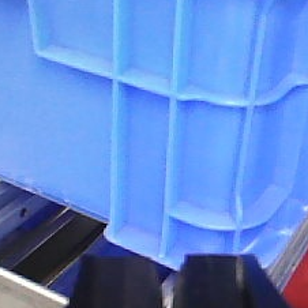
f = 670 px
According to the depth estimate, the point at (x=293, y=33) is 261 mm from the camera.
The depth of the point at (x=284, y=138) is 291 mm.
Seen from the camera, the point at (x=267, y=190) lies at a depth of 300 mm.
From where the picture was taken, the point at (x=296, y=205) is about 320 mm away.
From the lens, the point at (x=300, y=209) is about 321 mm away.
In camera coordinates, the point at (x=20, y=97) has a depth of 309 mm.
